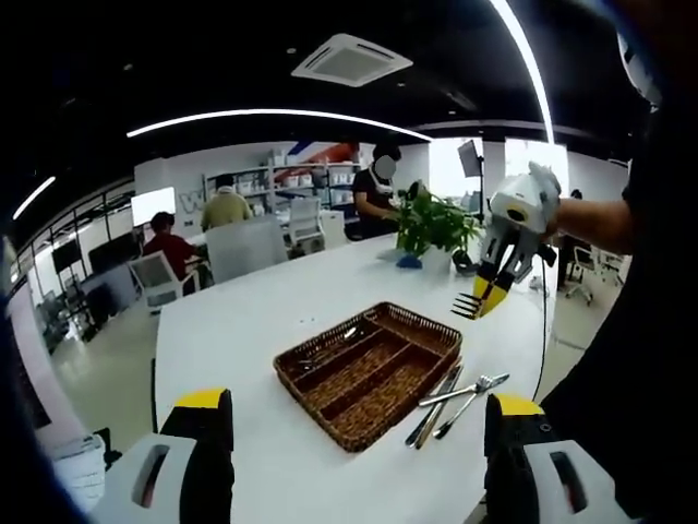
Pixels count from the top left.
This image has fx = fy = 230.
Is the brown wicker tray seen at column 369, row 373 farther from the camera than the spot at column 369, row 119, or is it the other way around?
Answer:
spot at column 369, row 119
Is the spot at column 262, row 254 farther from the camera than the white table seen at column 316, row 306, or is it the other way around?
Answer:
spot at column 262, row 254
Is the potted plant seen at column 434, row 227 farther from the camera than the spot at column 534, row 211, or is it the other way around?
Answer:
potted plant seen at column 434, row 227
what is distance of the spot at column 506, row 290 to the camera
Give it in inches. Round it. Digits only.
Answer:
10
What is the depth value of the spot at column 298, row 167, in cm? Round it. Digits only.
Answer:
487
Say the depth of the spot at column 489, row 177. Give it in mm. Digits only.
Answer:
4433
